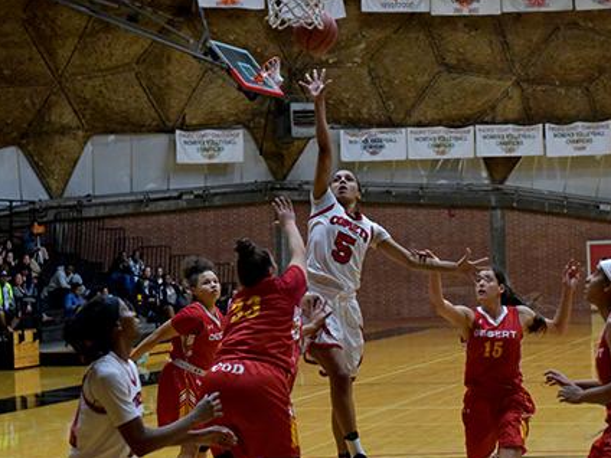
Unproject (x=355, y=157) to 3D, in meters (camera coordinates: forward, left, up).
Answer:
(30.10, -1.32, 1.89)

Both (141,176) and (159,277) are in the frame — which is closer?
(159,277)

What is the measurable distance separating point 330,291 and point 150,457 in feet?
14.1

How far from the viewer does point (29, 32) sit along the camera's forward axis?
2914 centimetres

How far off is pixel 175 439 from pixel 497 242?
26.2 m

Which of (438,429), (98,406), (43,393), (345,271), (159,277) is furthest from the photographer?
(159,277)

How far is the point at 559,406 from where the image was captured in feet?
42.1

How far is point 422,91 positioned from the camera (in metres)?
30.9

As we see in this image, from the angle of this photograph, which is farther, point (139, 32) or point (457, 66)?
point (457, 66)

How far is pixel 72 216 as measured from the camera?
29313 mm

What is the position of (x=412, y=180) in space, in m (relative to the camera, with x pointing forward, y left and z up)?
(30.54, -2.89, 1.30)

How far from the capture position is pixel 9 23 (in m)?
28.9

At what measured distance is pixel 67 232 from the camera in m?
29.1

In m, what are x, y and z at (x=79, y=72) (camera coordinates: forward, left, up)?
(29.76, 5.85, 4.06)

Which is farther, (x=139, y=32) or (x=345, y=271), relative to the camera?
(x=139, y=32)

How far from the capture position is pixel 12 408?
49.2 feet

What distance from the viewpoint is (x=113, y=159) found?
30142mm

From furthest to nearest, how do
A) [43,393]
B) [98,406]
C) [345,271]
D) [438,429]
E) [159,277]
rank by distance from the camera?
[159,277] → [43,393] → [438,429] → [345,271] → [98,406]

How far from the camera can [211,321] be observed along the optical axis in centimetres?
776

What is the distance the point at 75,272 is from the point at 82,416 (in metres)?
21.9

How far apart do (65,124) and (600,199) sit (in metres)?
14.4

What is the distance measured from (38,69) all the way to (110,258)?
17.1ft

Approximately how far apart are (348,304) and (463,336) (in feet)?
2.57
